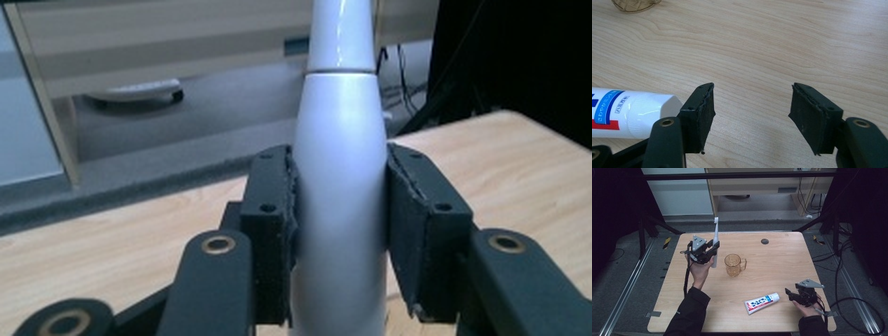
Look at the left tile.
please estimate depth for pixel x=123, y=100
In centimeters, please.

172.7

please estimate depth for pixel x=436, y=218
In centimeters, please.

7.5

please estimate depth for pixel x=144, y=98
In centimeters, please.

176.2

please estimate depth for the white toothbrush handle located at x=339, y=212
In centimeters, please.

9.4

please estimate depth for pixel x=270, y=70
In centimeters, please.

216.1

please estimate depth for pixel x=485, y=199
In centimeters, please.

45.1

